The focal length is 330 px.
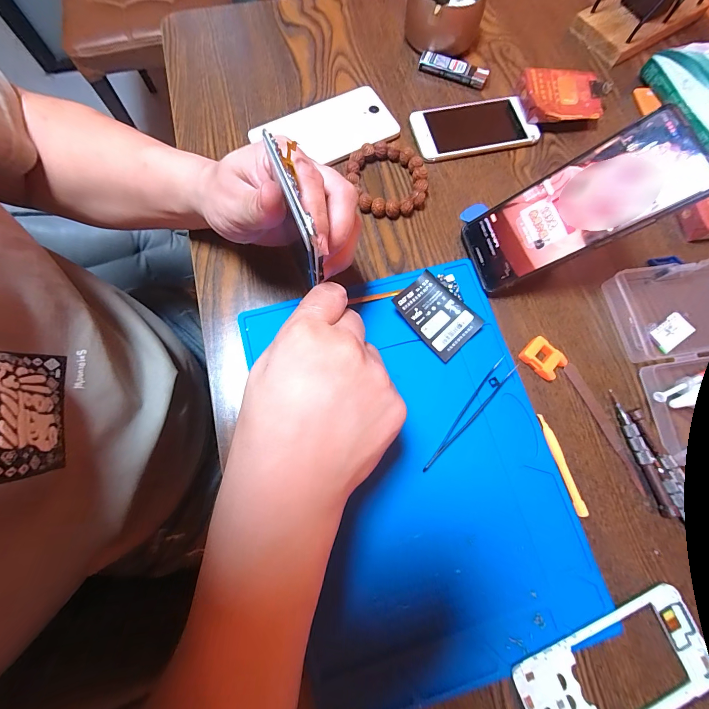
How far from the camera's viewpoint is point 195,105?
368 mm

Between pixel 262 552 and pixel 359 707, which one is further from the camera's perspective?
pixel 359 707

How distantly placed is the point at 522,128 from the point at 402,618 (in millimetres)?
485

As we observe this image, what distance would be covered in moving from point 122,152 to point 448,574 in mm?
428

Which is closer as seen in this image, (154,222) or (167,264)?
(154,222)

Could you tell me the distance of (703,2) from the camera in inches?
16.15

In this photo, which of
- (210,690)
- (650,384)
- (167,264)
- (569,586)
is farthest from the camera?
(167,264)

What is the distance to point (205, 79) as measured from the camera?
37.5 centimetres

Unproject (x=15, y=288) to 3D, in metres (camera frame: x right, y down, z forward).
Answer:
(-0.249, -0.049, 0.239)

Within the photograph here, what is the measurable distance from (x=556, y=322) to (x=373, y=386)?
0.234 m

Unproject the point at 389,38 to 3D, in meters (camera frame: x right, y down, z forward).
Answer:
(0.044, -0.391, 0.403)

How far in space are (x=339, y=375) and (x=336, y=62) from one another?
424 mm

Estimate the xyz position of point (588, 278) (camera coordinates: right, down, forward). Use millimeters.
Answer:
(231, -75, 322)

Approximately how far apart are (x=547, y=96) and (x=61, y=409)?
565mm

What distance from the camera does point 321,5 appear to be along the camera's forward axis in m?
0.413

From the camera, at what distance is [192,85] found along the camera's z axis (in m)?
0.372

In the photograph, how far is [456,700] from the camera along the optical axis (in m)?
0.233

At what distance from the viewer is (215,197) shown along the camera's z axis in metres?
0.223

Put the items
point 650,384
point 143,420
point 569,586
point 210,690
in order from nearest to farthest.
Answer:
point 210,690 → point 569,586 → point 650,384 → point 143,420

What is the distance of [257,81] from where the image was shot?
0.373 metres

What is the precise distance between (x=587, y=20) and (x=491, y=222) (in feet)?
1.143

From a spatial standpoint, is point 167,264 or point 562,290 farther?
point 167,264

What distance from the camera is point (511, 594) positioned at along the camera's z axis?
248 millimetres
